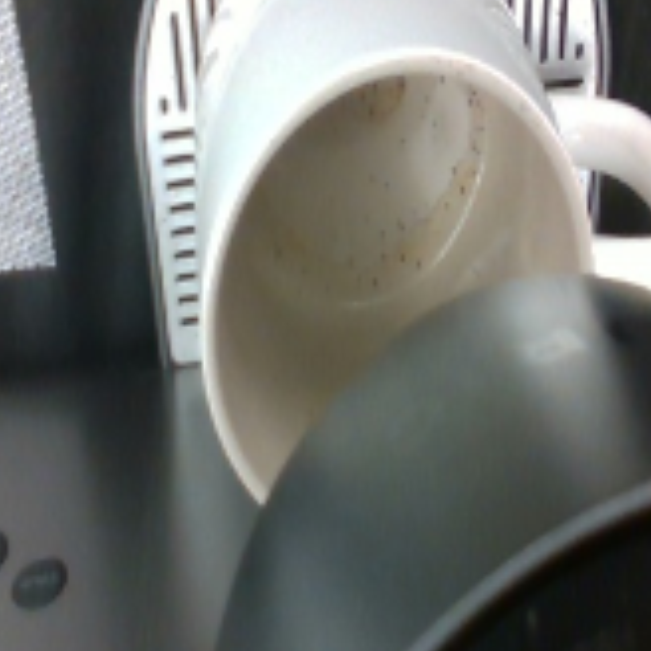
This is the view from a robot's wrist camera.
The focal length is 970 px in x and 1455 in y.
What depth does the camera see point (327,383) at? It's about 11.6 in away.
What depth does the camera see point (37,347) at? It's about 13.7 in away.
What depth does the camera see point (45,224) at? It's about 13.2 in away.
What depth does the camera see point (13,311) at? It's about 13.5 in away.
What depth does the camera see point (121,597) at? It's about 10.6 in away.
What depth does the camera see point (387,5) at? It's about 9.3 in away.
